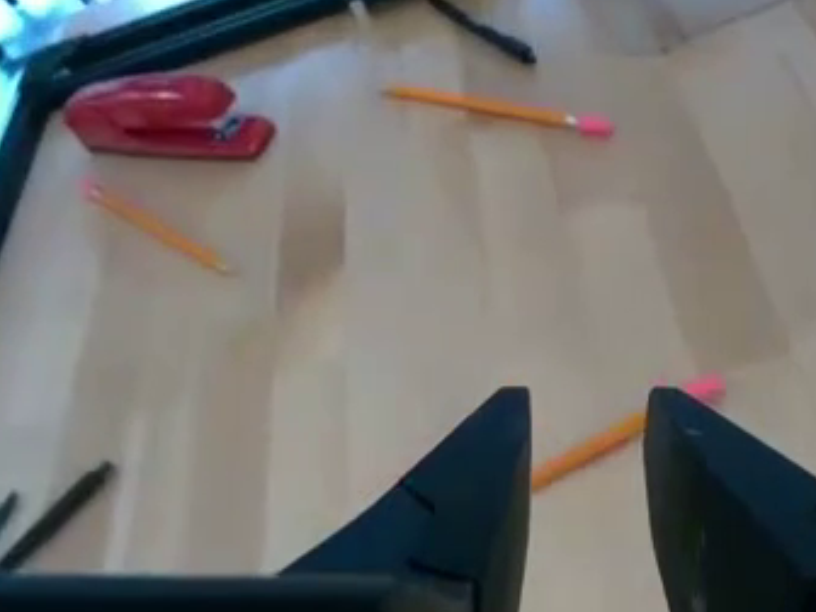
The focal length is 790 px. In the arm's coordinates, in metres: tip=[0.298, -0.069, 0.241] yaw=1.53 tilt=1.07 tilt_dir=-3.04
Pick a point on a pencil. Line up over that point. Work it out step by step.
Pencil: at (586, 450)
Spot straight below the gripper: below the image
Error right in the image ≈ -0.038 m
Error up in the image ≈ 0.132 m
Image right, in the arm's axes = (cos(yaw), sin(yaw)) = (cos(1.53), sin(1.53)) = (0.041, 0.999)
Image up, in the arm's axes = (-sin(yaw), cos(yaw)) = (-0.999, 0.041)
Move = error right * image right + error up * image up = -0.038 * (0.041, 0.999) + 0.132 * (-0.999, 0.041) = (-0.133, -0.033) m
New position = tip + move = (0.298, -0.069) + (-0.133, -0.033) = (0.165, -0.102) m
Distance to move = sqrt((-0.133)^2 + (-0.033)^2) = 0.137 m
Already lined up (within 0.02 m)? 0.137 >= 0.02, so no
